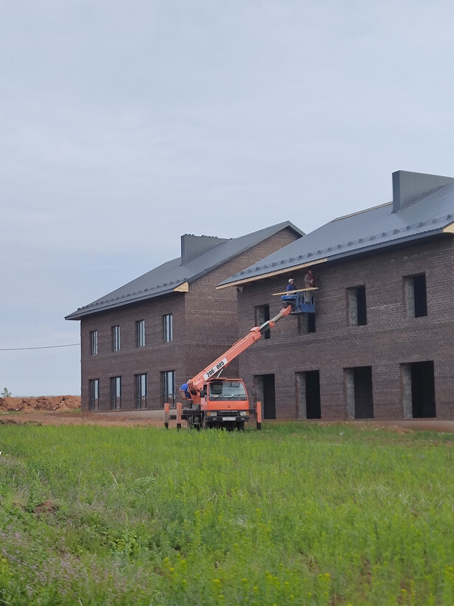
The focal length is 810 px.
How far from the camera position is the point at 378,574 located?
7483 mm

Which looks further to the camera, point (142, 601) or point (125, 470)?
point (125, 470)

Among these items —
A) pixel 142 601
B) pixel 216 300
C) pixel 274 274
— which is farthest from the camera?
pixel 216 300

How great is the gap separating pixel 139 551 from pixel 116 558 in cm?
52

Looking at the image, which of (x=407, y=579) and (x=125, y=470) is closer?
(x=407, y=579)

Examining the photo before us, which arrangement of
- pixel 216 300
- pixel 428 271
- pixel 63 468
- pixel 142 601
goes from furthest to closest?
pixel 216 300 → pixel 428 271 → pixel 63 468 → pixel 142 601

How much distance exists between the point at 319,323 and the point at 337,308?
3.84 feet

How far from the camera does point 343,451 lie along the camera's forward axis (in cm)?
1720

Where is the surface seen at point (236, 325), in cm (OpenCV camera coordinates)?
(51, 112, 4098)

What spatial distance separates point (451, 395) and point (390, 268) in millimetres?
5168

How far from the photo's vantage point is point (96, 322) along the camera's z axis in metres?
47.7

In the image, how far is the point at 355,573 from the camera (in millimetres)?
7537

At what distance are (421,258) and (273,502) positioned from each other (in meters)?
17.4

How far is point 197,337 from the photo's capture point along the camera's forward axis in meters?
39.3

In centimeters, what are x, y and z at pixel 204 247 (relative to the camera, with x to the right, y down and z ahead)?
(-130, -320, 4694)

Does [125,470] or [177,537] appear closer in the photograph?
[177,537]

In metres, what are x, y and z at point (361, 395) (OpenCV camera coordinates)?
(5.38, 3.71, 32.38)

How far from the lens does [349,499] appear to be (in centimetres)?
1108

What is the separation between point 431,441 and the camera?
22.0 metres

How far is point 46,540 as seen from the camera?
339 inches

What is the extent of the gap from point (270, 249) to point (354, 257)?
1363 centimetres

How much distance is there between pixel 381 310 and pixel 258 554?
20.8 metres

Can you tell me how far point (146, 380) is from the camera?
42269mm
